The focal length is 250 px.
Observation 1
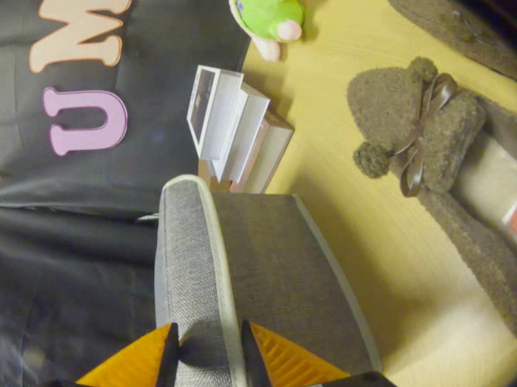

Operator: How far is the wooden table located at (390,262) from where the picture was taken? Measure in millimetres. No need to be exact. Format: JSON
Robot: {"result_mm": 205}
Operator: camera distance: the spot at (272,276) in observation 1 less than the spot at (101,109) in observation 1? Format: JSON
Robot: {"result": true}
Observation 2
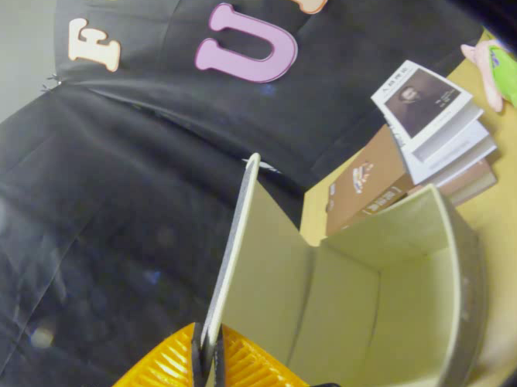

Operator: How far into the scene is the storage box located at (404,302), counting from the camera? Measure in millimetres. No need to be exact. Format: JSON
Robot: {"result_mm": 310}
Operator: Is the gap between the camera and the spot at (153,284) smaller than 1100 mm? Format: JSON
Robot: {"result": true}
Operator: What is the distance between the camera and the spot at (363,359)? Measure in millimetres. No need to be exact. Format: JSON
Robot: {"result_mm": 294}
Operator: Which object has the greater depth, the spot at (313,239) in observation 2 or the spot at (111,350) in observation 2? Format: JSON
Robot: {"result": "spot at (313,239) in observation 2"}
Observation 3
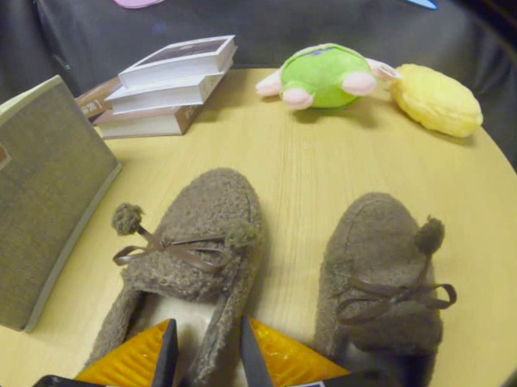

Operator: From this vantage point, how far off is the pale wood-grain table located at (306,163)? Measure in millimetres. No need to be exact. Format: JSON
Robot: {"result_mm": 291}
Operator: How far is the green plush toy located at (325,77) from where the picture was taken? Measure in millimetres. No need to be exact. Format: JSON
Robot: {"result_mm": 312}
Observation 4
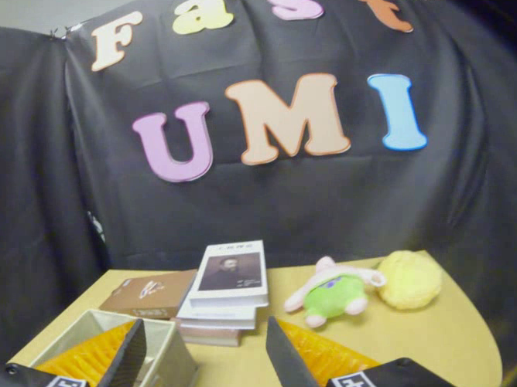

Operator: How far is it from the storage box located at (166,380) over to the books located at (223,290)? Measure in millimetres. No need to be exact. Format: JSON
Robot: {"result_mm": 273}
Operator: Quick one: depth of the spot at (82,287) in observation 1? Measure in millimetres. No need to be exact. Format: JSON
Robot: {"result_mm": 649}
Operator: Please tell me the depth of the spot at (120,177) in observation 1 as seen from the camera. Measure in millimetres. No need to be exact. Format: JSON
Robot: {"result_mm": 940}
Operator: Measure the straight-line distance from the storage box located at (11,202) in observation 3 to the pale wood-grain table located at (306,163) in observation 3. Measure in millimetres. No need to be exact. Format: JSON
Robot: {"result_mm": 315}
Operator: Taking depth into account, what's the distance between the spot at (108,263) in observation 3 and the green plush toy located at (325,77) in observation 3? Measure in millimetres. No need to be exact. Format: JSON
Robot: {"result_mm": 377}
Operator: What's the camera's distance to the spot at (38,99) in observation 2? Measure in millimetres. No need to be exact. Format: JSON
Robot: {"result_mm": 832}
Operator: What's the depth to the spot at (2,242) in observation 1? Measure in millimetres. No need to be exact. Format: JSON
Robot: {"result_mm": 638}
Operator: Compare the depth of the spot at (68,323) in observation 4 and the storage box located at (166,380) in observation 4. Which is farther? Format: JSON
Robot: {"result": "spot at (68,323) in observation 4"}
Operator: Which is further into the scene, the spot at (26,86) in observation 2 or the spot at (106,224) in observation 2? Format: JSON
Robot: {"result": "spot at (26,86) in observation 2"}
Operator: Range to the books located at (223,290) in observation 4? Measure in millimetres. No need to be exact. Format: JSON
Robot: {"result_mm": 509}
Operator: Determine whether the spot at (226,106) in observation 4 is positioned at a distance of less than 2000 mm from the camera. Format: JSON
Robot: {"result": true}
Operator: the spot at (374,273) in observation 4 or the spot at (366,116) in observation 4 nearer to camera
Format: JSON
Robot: {"result": "spot at (374,273) in observation 4"}
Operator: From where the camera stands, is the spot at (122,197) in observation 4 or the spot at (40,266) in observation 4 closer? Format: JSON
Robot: {"result": "spot at (40,266) in observation 4"}
